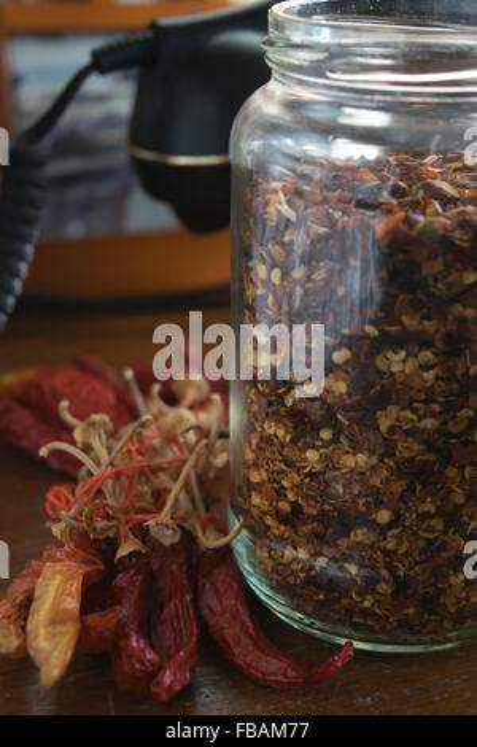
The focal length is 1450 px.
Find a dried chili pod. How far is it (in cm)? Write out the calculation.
Position in the image: (174, 617)
Edges: (172, 695), (183, 533)
Size in pixels = sqrt((183 - 172)^2 + (695 - 533)^2) = 162 px
Actual size ≈ 4.2 cm
Distance = focal length * actual size / size in pixels = 1450 * 4.2 / 162 = 37.6 cm
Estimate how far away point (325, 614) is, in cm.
37.5
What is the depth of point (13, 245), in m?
0.49
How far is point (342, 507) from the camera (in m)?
0.36
